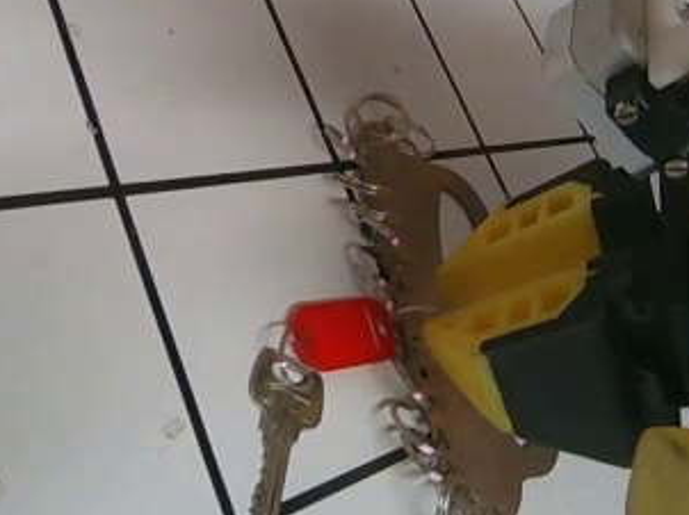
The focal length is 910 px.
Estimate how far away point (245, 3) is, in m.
0.349
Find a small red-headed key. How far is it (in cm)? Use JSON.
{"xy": [347, 331], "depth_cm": 29.6}
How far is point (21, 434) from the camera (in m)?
0.216
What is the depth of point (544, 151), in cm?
43.7
